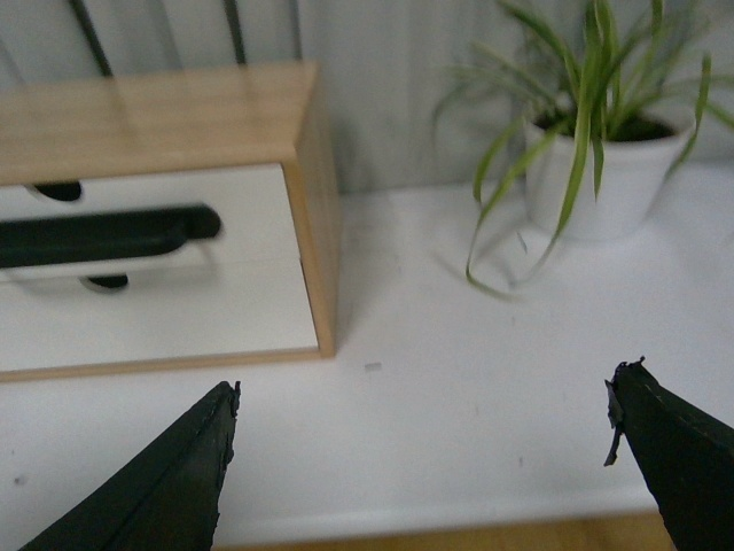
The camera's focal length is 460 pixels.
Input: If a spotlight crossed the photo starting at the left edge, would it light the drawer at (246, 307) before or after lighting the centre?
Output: Before.
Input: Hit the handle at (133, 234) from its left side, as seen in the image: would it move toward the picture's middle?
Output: Yes.
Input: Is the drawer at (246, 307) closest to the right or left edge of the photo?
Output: Left.
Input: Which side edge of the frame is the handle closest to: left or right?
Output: Left.
